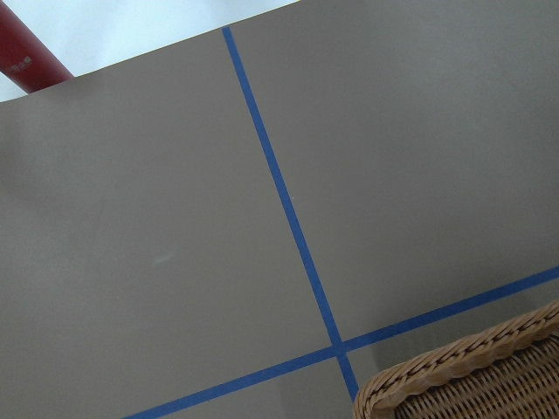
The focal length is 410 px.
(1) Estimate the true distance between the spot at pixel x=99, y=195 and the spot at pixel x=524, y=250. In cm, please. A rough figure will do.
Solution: 45 centimeters
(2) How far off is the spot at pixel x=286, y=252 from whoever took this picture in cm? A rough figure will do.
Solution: 42 centimeters
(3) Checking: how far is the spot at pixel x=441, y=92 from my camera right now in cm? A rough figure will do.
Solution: 46 centimeters
